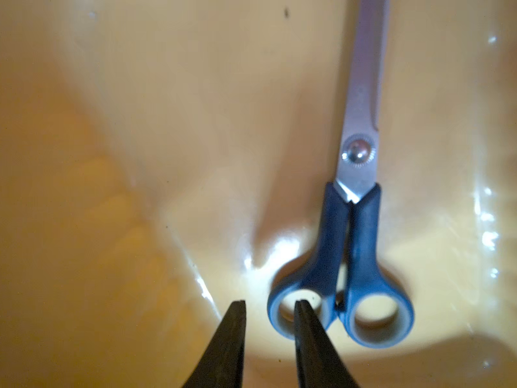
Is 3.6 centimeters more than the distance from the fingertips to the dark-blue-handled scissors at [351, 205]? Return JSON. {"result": false}
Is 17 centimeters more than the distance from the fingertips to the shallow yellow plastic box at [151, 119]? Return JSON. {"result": true}
